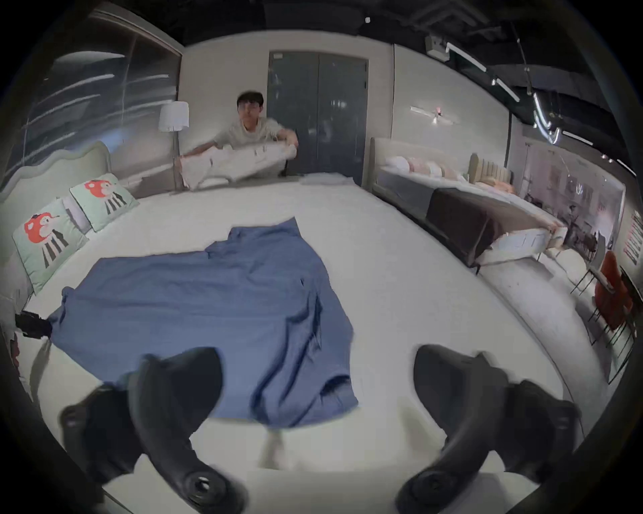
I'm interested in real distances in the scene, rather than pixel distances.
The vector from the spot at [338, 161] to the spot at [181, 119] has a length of 2.2 m.
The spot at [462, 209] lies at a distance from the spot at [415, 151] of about 1.9 m.
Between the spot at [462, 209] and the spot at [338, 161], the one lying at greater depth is the spot at [338, 161].
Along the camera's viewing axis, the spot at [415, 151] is 2.5 m out.
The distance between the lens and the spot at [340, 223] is 0.5 m.
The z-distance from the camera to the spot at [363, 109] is 2.2 m.
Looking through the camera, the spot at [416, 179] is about 1.7 m away.
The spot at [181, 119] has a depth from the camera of 1.3 m.
